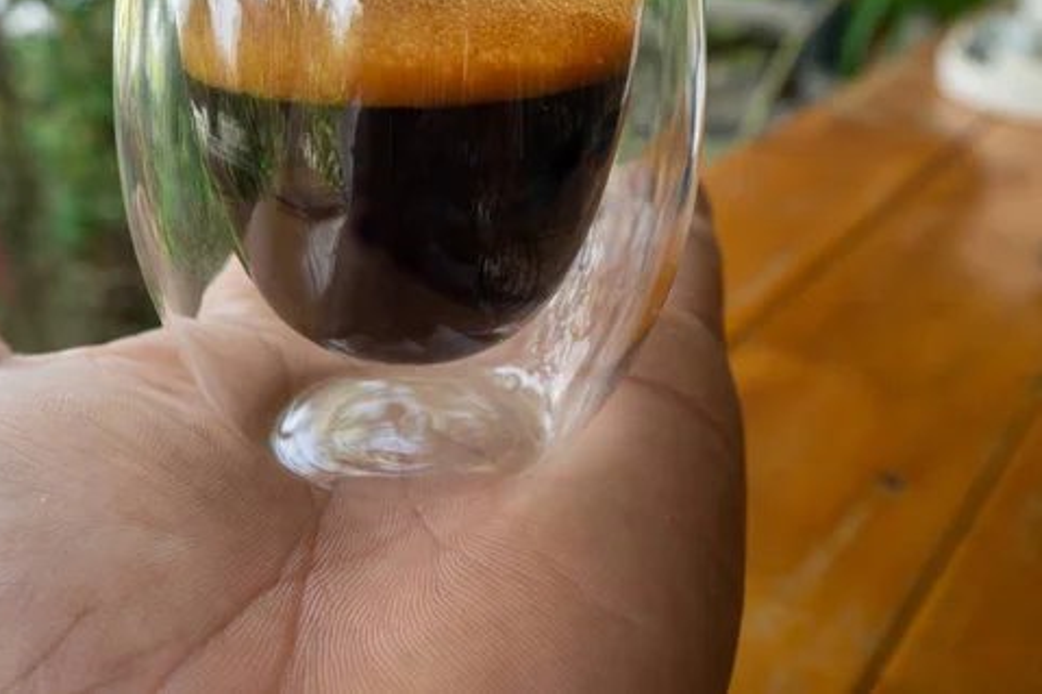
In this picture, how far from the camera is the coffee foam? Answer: 193 millimeters
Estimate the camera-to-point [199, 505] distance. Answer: 207 millimeters
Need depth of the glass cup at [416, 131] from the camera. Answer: 197 millimeters
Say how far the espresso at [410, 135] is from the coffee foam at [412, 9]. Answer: 14 millimeters
